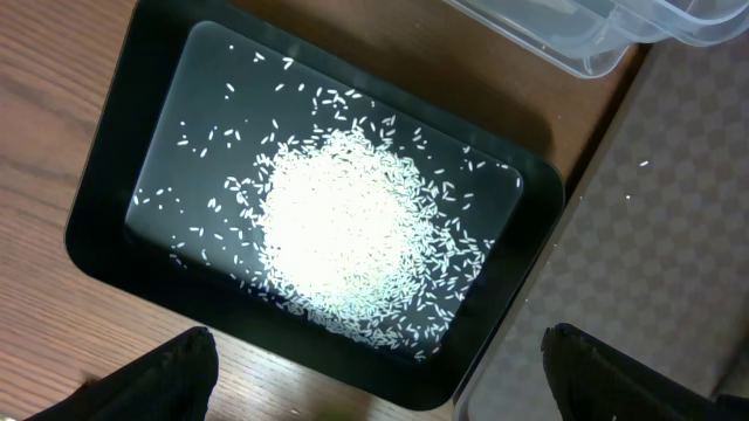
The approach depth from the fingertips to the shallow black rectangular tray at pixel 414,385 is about 12 centimetres.
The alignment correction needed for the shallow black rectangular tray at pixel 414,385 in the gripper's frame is 3 centimetres right and 16 centimetres down.
